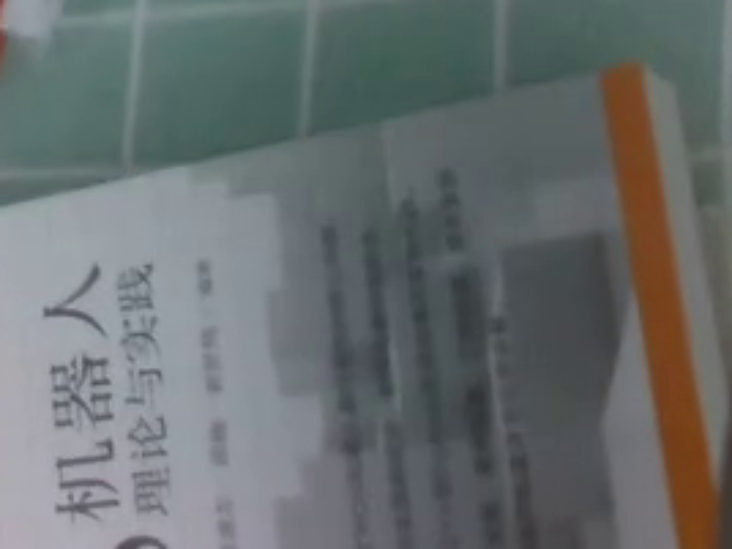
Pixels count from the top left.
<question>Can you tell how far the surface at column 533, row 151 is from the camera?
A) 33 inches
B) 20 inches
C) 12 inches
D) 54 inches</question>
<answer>C</answer>
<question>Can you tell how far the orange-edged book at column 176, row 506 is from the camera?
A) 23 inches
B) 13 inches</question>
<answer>B</answer>
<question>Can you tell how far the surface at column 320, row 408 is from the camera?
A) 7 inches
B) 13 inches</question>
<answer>B</answer>
